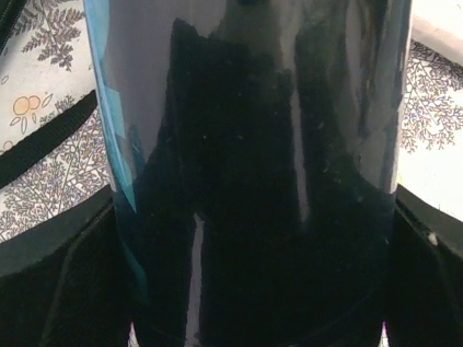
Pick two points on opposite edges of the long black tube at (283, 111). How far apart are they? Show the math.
Physical size ≈ 5.6 cm
Endpoints: (102, 111), (398, 111)
Size in pixels = 398 − 102 = 296 px
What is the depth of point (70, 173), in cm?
27.0
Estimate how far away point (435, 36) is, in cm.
26.7
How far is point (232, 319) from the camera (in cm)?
8.9
